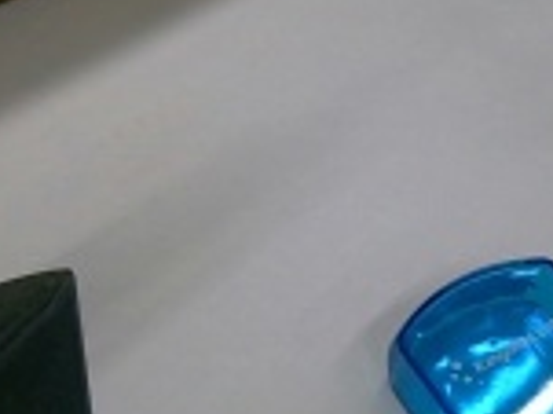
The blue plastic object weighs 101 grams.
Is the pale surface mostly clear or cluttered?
Mostly clear
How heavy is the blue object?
The blue object weighs 101 grams.
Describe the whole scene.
A plain whitish-grey surface fills most of the view, with soft shadows across it. A glossy, see-through blue object with a rounded edge and faint pale lettering is partly visible at the lower right. A dark gripper finger pokes in at the lower left.
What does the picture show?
A shiny translucent blue plastic object sits on a pale surface, with a dark gripper finger at the lower left.
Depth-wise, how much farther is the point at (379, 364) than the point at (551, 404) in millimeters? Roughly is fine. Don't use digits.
thirty-one millimetres
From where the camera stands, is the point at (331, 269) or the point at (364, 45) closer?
the point at (331, 269)
